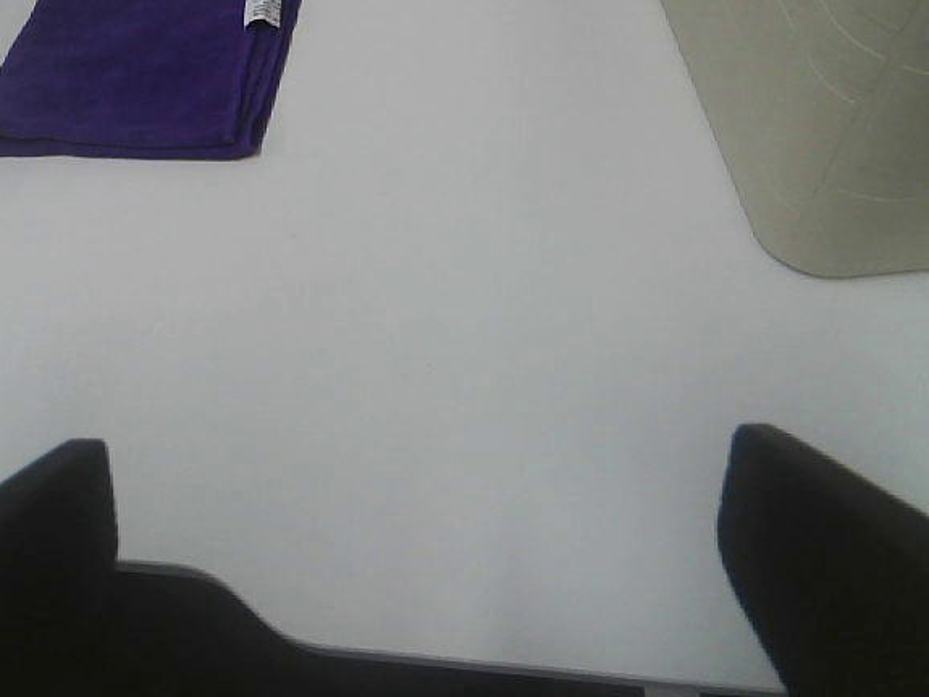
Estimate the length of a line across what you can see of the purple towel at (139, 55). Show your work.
Actual size ≈ 16.5 cm
Edge pixels: (9, 52), (283, 59)
Size in the image = √((283 - 9)² + (59 - 52)²) = 274 px
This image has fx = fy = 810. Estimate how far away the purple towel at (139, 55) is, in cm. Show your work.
Depth = focal length × actual size / size in the image = 810 × 16.5 / 274 = 48.8 cm
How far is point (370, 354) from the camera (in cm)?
37.6
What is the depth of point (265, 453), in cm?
35.2
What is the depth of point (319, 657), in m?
0.307
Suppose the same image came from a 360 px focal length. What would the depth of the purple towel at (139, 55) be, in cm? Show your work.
Depth = focal length × actual size / size in the image = 360 × 16.5 / 274 = 21.7 cm
